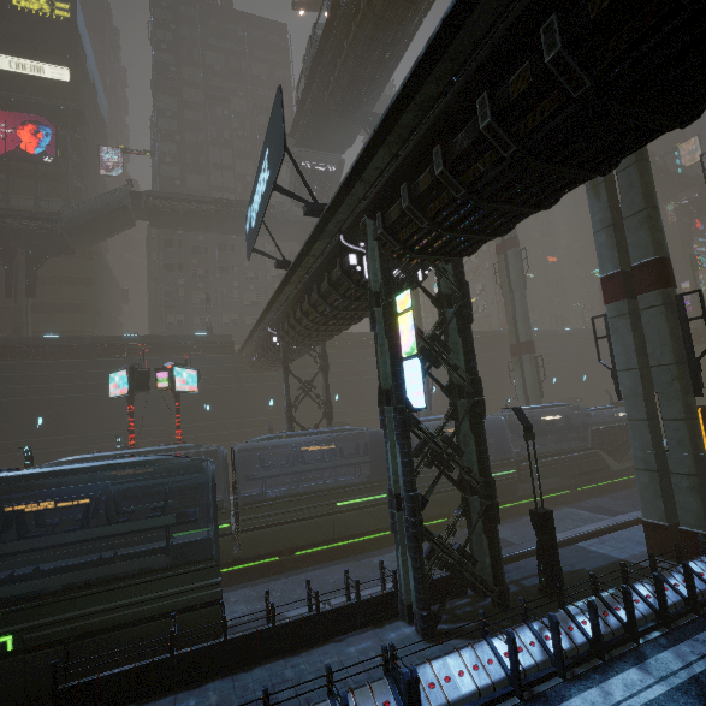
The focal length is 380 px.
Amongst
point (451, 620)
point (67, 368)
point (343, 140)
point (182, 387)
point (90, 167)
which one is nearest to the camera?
point (451, 620)

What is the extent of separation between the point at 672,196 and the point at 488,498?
84.2 metres

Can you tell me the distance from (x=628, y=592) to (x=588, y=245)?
7859 cm

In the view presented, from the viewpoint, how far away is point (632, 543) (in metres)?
14.9

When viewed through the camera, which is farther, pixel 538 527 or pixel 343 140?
pixel 343 140

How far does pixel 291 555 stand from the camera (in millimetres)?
18894

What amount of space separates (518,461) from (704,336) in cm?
4364

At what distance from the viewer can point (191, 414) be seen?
3330 cm

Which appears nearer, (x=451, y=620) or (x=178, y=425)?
(x=451, y=620)

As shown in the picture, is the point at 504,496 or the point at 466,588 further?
the point at 504,496

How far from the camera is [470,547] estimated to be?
12.0 m

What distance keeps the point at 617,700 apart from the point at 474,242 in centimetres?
1041

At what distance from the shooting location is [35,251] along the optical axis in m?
33.8

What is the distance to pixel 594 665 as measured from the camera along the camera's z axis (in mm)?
8435

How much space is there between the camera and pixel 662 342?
1326 cm

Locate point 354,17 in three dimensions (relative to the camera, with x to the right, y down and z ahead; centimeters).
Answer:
(5, -2001, 2349)

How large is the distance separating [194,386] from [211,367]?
1177 cm

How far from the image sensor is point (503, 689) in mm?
7747

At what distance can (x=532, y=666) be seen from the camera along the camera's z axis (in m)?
8.17

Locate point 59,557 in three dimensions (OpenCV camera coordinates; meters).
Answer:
(-8.73, 6.09, 11.09)

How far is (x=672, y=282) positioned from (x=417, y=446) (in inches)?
407

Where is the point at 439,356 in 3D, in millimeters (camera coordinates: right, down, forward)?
(2534, 117, 11370)

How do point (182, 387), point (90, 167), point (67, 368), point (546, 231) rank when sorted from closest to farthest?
point (182, 387) → point (67, 368) → point (90, 167) → point (546, 231)
